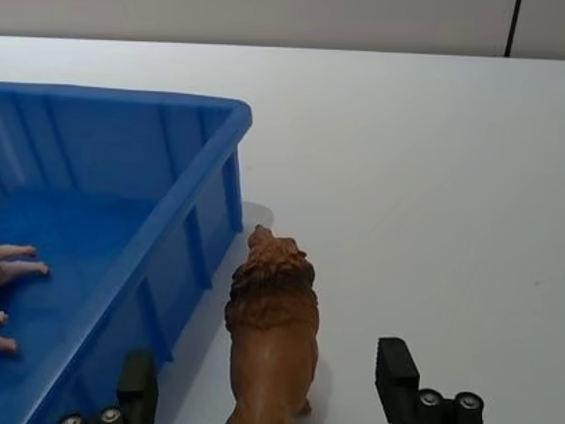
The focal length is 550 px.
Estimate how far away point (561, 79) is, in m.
0.430
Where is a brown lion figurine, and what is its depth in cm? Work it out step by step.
Position in the image: (272, 321)
Edges: (230, 349), (316, 350)
Apparent size = √((316 − 230)² + (350 − 349)²) = 86 px
Real size ≈ 3.0 cm
Depth = focal length × real size ÷ apparent size = 550 × 3.0 ÷ 86 = 19.2 cm
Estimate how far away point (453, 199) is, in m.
0.325
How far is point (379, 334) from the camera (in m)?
0.250
